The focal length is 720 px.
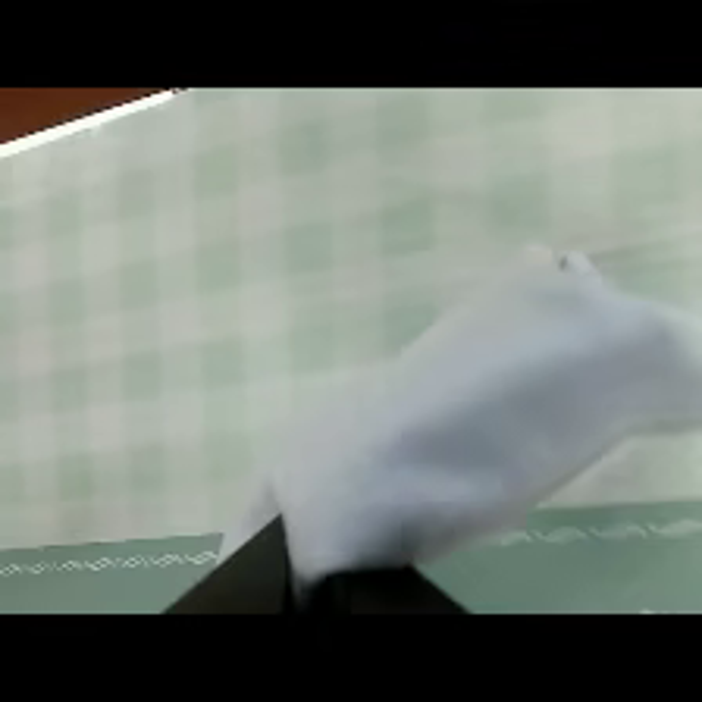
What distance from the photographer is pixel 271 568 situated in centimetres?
15.3

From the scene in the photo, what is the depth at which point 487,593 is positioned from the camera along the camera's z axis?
0.50 m

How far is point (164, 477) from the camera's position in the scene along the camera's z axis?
1.989ft

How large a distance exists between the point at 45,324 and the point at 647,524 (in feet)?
1.70

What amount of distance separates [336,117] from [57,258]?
283 mm

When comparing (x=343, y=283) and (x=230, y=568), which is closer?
(x=230, y=568)

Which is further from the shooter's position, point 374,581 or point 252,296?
point 252,296

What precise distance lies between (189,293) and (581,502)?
0.34m

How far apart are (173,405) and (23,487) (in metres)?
0.18

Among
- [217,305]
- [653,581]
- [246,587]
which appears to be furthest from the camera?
[217,305]

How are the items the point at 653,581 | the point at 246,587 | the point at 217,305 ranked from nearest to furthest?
the point at 246,587
the point at 653,581
the point at 217,305

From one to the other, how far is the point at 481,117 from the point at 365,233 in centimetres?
11.3

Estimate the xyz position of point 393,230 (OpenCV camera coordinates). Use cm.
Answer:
(6.5, -11.8, 53.1)

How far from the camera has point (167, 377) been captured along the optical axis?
60.7 cm

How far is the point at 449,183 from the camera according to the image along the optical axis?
514mm

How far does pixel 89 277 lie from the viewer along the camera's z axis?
2.091 ft

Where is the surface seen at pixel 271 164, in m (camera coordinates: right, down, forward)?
(-0.027, -0.179, 0.569)

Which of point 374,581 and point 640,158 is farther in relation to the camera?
point 640,158

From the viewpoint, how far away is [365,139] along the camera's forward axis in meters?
0.54

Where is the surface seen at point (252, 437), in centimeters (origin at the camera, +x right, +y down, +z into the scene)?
(-4.2, 3.7, 57.5)

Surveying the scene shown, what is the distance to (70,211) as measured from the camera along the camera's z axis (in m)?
0.65

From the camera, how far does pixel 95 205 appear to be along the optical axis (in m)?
0.64

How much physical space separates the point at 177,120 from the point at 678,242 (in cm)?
39.6
